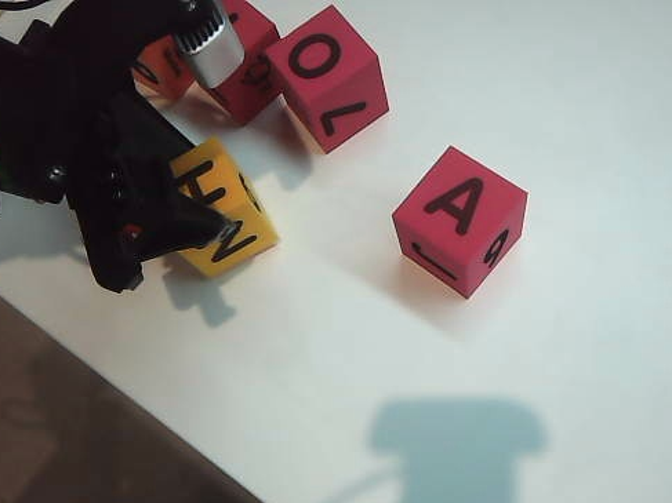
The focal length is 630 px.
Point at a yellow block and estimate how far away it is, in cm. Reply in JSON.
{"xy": [206, 171], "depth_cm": 35.2}
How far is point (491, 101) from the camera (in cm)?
39.7
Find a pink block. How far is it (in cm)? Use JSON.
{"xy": [460, 219], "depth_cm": 32.2}
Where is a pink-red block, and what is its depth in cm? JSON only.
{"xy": [249, 90], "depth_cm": 40.1}
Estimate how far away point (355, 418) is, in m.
0.353
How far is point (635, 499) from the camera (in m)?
0.317
